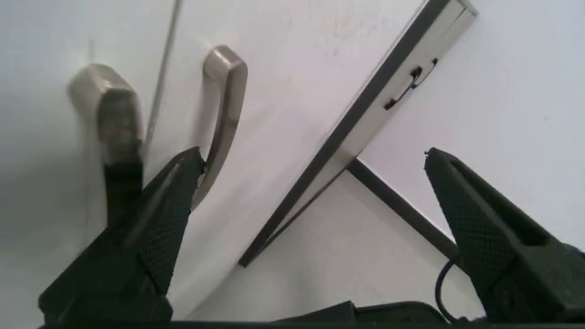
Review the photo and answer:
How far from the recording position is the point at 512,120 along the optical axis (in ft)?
2.67
